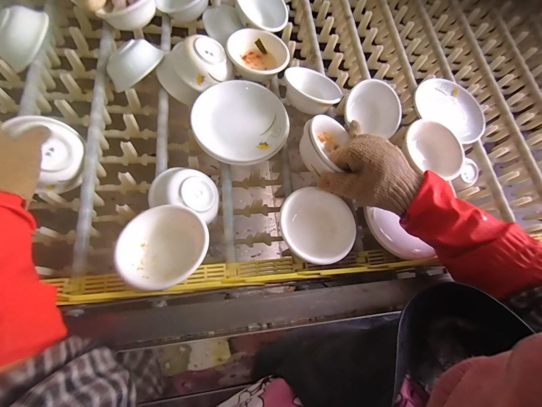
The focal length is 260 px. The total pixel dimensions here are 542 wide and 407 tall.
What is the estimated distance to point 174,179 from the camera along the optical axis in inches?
15.28

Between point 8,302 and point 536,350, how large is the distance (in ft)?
1.122

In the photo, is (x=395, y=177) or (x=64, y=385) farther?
(x=395, y=177)

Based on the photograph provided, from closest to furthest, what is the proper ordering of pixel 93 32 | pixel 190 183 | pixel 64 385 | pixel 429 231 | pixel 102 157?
pixel 64 385
pixel 429 231
pixel 190 183
pixel 102 157
pixel 93 32

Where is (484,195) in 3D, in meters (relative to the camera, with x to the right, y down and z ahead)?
(0.428, -0.016, 0.526)

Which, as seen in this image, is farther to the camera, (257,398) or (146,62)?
(146,62)

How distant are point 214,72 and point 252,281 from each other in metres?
0.351

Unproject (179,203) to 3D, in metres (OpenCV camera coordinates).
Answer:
(-0.131, 0.000, 0.374)

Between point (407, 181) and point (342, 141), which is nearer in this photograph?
point (407, 181)

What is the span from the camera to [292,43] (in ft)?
1.822

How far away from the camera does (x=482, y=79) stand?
60.7cm

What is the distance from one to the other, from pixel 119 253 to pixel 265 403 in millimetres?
252

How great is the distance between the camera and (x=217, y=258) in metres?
0.425

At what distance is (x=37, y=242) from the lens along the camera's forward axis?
1.302 ft

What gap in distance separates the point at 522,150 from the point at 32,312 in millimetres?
816

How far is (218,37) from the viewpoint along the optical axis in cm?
51.5

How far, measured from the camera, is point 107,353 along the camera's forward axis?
247 millimetres

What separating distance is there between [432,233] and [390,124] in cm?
24.8

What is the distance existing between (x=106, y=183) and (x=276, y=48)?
1.296ft

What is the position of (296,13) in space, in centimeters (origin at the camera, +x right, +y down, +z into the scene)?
(6.1, -45.6, 63.2)

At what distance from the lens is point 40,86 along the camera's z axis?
441mm

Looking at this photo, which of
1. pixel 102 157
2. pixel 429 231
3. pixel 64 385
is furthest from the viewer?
pixel 102 157

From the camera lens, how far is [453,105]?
0.534m
